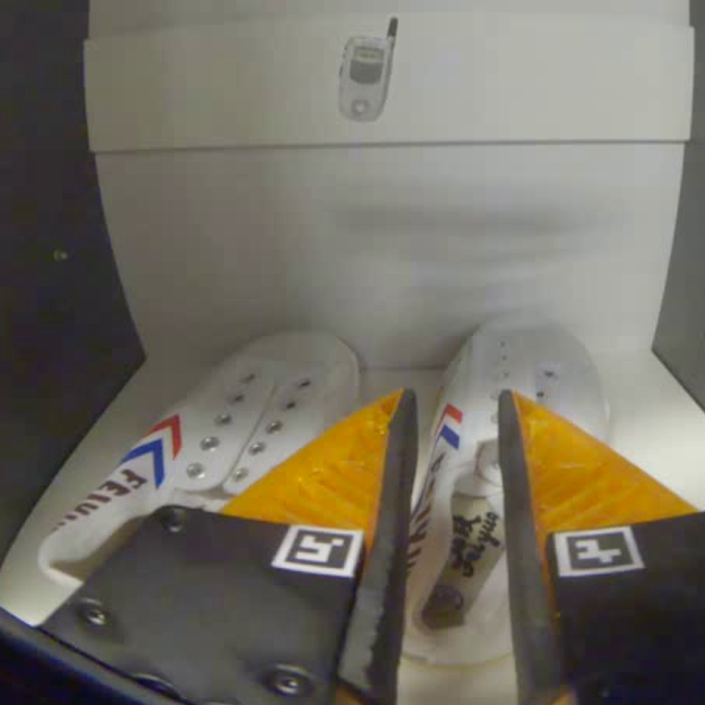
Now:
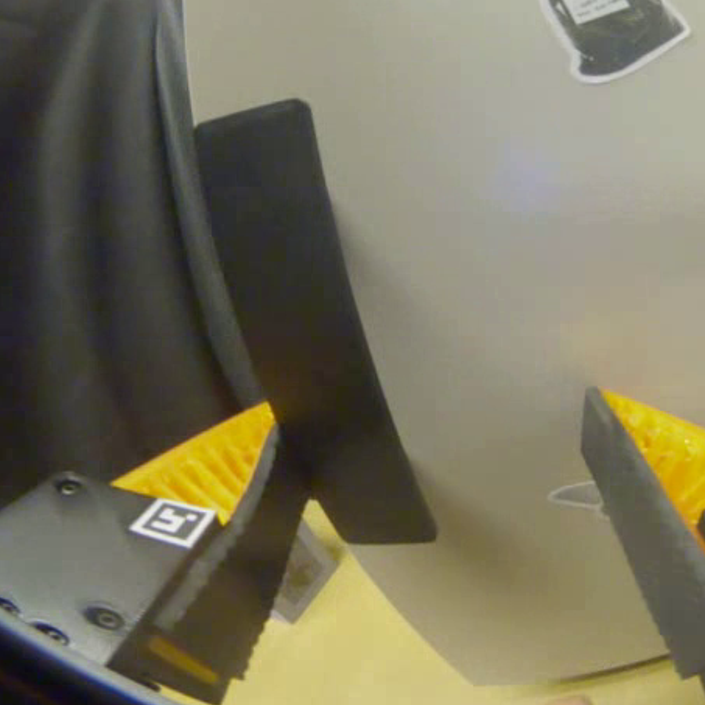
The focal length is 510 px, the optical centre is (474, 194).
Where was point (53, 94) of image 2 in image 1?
out of view
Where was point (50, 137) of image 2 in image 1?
out of view
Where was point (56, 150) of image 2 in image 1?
out of view
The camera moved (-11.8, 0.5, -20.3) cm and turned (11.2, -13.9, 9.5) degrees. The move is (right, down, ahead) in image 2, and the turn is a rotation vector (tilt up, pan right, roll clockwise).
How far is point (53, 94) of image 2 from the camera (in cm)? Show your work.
Same point in image 1: out of view, so can't triangulate
Depth by eye ≈ 52.5 cm
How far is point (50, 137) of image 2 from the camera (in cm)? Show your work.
Same point in image 1: out of view, so can't triangulate
Depth by eye ≈ 51.9 cm
